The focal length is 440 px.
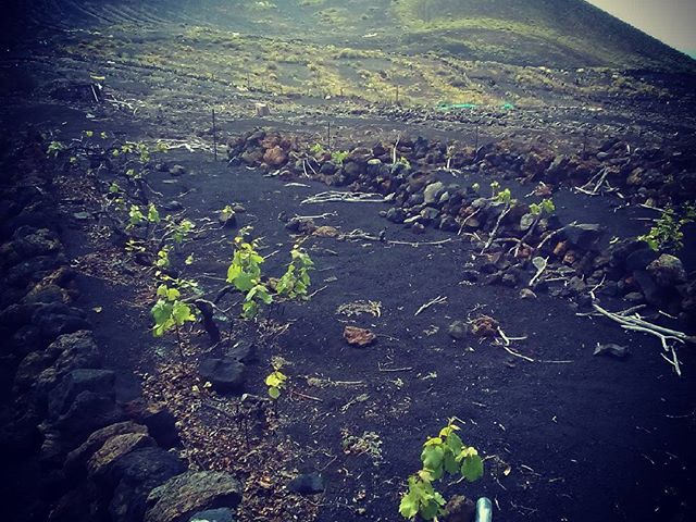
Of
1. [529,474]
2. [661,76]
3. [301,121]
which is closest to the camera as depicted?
[529,474]

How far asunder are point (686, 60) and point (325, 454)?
70.4 meters

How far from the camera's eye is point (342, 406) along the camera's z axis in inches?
185

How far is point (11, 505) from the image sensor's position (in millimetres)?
3664

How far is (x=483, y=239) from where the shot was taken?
864 cm

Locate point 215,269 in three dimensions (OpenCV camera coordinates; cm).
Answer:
(-232, 14, 770)

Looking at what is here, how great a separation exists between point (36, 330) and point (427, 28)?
62486 millimetres

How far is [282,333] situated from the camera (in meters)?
5.95

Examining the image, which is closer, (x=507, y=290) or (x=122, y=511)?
(x=122, y=511)

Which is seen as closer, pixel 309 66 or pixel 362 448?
pixel 362 448

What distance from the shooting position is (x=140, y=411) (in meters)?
4.26

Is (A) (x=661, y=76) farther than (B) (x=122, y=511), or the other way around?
(A) (x=661, y=76)

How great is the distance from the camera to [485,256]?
8086 mm

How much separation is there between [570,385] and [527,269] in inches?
118

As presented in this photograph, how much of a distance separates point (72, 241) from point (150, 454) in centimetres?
585

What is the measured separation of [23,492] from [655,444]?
19.0 feet

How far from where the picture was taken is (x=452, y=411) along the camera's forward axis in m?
4.62

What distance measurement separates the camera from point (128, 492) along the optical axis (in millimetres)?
3379

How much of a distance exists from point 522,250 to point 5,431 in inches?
302

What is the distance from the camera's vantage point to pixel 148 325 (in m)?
6.03

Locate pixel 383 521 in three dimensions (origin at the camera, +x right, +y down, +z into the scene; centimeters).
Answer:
(28, 209, 352)

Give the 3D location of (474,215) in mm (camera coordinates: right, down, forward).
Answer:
(2620, -933, 9078)

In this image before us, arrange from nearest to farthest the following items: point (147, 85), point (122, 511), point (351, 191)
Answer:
point (122, 511) → point (351, 191) → point (147, 85)
